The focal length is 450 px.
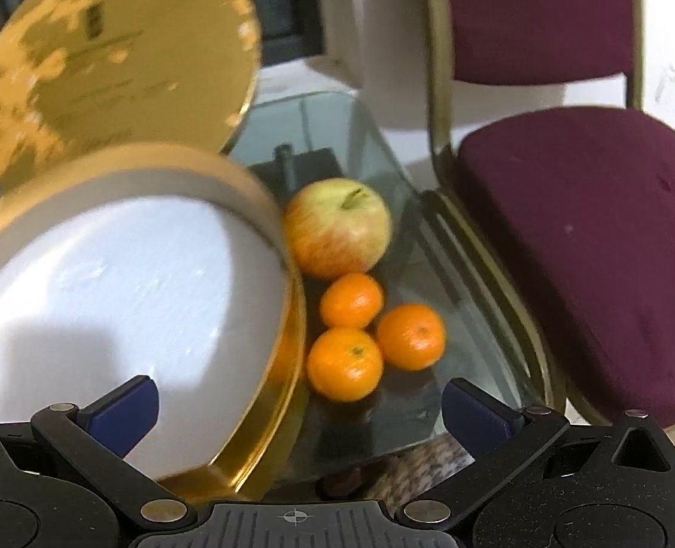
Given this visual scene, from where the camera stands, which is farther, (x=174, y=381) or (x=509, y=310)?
(x=509, y=310)

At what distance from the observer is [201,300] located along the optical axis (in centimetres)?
32.8

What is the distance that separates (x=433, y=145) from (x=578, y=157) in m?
0.177

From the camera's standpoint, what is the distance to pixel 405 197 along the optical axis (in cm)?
49.3

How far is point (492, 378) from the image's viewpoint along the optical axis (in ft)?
1.136

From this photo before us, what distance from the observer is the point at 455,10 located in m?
0.427

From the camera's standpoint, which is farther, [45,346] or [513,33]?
[513,33]

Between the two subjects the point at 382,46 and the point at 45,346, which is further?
the point at 382,46

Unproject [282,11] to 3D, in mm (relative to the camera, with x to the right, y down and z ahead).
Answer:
(-76, -399, 594)

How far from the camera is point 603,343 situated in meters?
0.300

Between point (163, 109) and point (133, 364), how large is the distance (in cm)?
27.5

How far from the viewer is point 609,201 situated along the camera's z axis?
0.392m

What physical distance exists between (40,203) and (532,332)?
481 millimetres

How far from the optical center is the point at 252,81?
43.4 cm

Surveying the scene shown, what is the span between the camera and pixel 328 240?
0.310 meters

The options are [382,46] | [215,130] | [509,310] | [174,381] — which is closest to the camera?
[174,381]

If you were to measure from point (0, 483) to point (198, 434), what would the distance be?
218mm

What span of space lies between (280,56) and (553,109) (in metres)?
0.409

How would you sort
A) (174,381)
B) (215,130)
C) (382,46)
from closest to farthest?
(174,381)
(215,130)
(382,46)

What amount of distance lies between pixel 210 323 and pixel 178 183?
0.155 m

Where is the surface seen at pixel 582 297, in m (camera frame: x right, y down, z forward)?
(0.200, 0.018, 0.327)

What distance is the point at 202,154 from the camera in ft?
1.157

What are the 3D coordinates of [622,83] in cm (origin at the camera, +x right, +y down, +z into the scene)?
(44.7, -29.6, 54.7)
